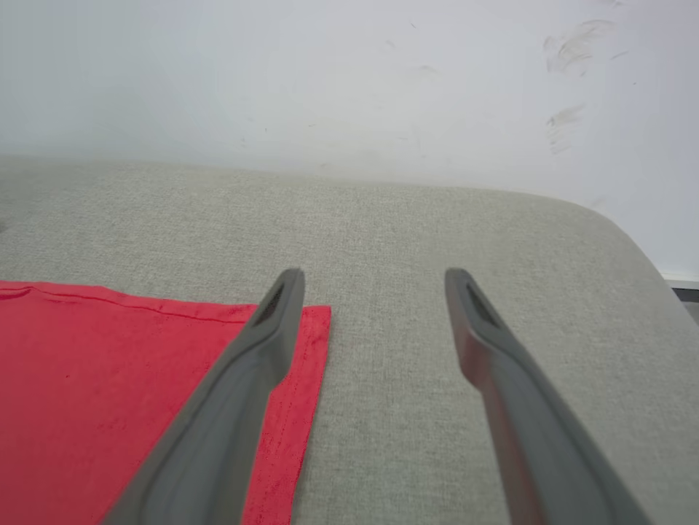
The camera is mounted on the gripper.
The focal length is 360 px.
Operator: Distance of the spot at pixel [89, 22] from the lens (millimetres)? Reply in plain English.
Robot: Along the camera's viewing axis, the spot at pixel [89, 22] is 468 mm out.
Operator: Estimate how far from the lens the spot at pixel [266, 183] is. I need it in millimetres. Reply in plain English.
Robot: The z-distance from the camera to the spot at pixel [266, 183] is 375 mm.
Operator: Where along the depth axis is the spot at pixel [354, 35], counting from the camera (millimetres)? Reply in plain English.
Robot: The spot at pixel [354, 35] sits 446 mm from the camera.
